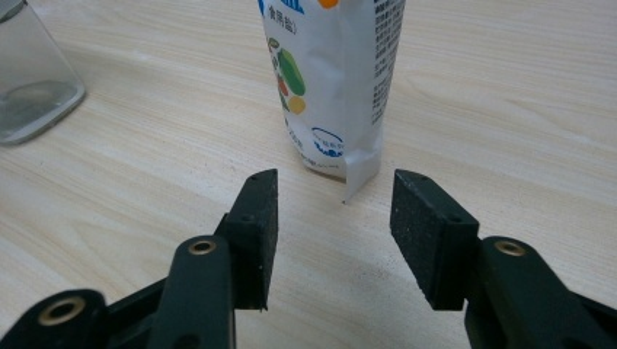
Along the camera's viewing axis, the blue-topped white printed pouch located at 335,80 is 0.110 m out.
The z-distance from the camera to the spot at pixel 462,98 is 0.217 m.
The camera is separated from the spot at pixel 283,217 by 0.165 m.
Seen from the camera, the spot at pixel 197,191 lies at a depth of 0.177 m.
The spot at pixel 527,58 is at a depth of 0.242 m.
